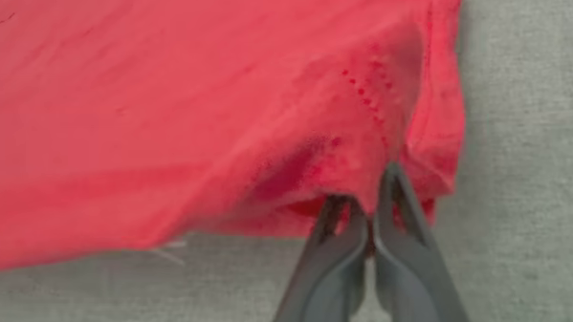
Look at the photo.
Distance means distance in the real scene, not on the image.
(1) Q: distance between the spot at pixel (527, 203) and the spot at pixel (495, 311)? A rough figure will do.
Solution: 4 cm
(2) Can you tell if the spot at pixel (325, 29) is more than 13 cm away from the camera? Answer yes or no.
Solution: Yes
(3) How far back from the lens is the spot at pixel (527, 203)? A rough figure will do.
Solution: 15 cm
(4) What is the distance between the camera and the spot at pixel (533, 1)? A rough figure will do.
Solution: 20 cm
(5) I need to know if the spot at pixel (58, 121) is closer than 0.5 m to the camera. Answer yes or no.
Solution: Yes
